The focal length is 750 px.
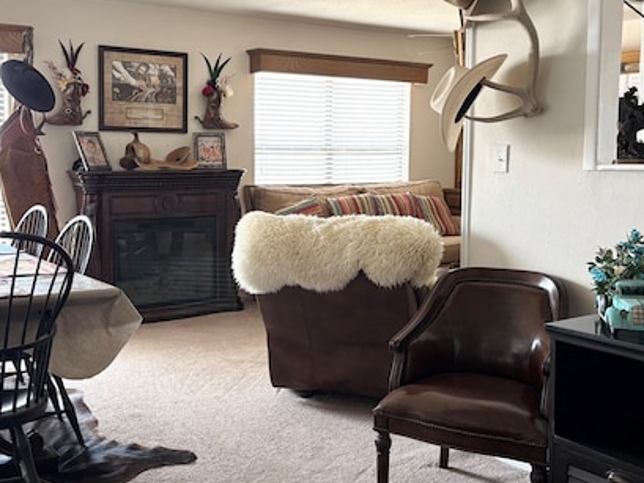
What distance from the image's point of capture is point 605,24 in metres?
2.68

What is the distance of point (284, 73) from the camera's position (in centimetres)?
612

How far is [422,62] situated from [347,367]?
4304 mm

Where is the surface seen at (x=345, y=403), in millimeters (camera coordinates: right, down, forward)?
(107, 773, 3671)

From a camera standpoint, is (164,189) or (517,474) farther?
(164,189)

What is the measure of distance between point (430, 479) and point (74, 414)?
1432 millimetres

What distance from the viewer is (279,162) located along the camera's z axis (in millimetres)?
6363

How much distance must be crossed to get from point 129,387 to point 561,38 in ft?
8.43

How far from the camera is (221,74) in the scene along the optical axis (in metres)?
5.80

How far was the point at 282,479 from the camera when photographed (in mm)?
2817

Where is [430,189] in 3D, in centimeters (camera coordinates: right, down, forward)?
(97, -48, 687)

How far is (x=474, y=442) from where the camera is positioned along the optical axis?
7.91ft

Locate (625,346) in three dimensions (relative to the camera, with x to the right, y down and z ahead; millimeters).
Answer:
(807, 278, 2111)

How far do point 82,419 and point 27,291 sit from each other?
103 centimetres

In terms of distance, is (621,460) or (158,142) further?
(158,142)

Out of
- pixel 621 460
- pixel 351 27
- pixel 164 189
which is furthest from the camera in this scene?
pixel 351 27

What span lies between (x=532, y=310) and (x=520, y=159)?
1.98 ft

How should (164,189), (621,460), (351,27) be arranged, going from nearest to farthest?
1. (621,460)
2. (164,189)
3. (351,27)

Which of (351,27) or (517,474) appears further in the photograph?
(351,27)

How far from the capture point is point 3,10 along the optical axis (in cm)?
479

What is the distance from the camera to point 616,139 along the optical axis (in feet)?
9.09

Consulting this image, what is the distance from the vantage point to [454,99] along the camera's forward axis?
2.81m

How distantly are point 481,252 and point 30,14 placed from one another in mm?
3548
